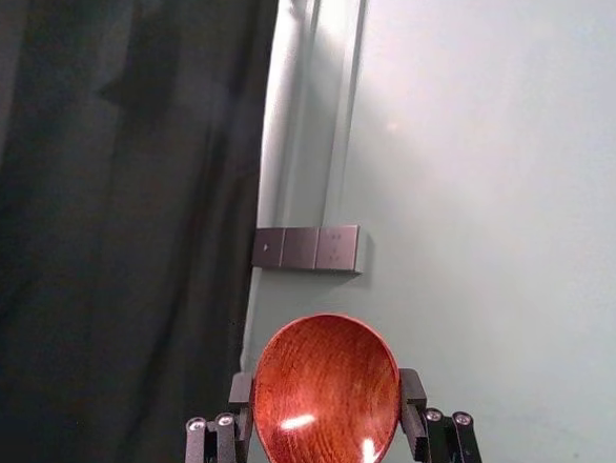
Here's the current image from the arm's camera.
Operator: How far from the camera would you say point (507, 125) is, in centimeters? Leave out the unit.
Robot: 69.5
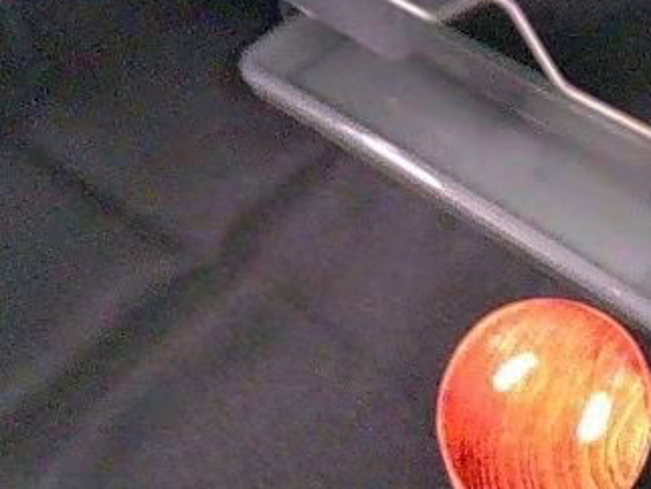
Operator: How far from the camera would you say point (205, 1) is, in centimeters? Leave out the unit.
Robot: 35.5
